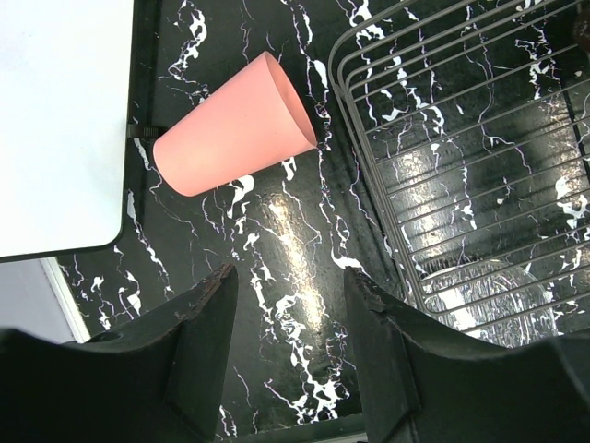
1. From the camera, how far is the pink plastic cup at [235, 129]? Roughly is fine.
28 cm
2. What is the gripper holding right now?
The gripper isn't holding anything; its fingers are open and empty.
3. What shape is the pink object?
It is a tapered cylinder, wider at its open end.
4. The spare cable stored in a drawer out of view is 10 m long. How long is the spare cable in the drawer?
The spare cable is 10 m long.
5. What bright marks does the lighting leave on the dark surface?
Glare from reflected light
